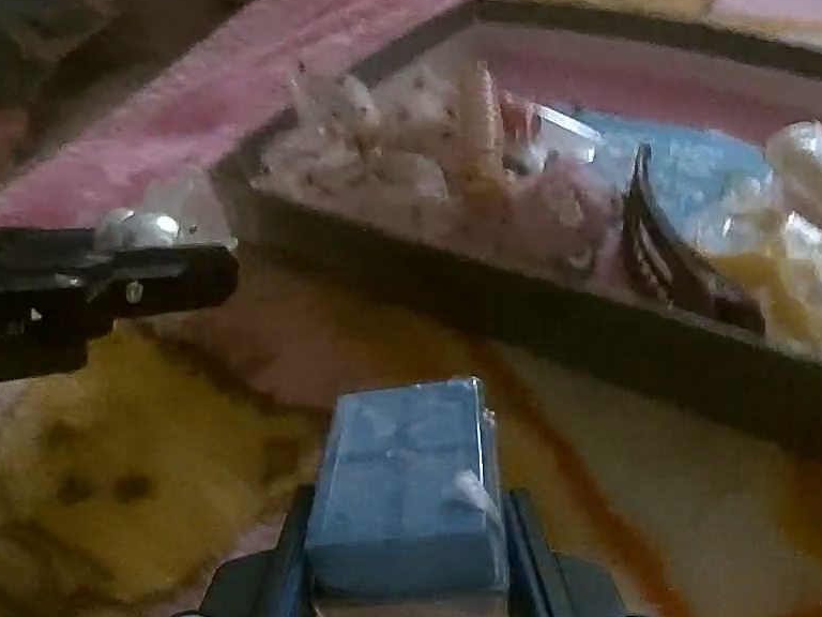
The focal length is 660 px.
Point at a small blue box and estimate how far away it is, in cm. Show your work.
Location: (408, 490)
Endpoints: (315, 502), (499, 485)
Apparent size = sqrt((499 - 315)^2 + (502 - 485)^2) = 185 px
Real size: about 3.0 cm
Depth = focal length * real size / apparent size = 660 * 3.0 / 185 = 10.7 cm
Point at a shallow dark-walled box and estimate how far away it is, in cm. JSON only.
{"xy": [652, 69], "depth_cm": 33.0}
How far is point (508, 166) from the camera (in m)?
0.266
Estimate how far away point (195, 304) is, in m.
0.176
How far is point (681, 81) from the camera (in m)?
0.321
